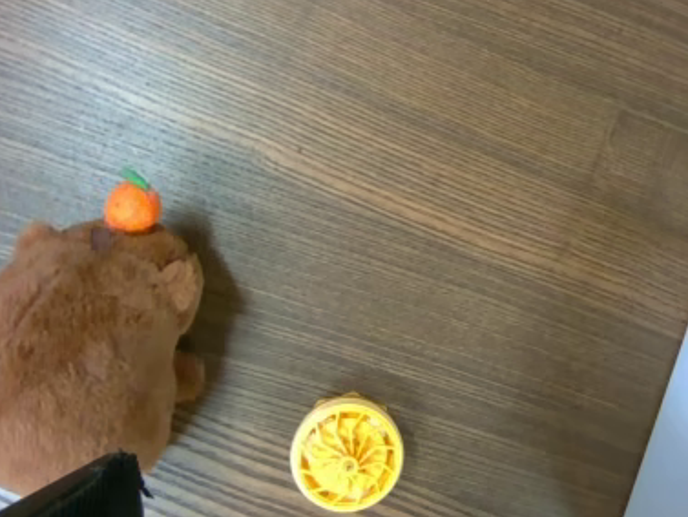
**Suppose the brown plush is dragged straight away from the yellow disc. Which way does it move in the camera's view, right or left?**
left

**To set a cup at the far right of the pair in the image, next to which object should it go, the yellow disc or the brown plush?**
the yellow disc

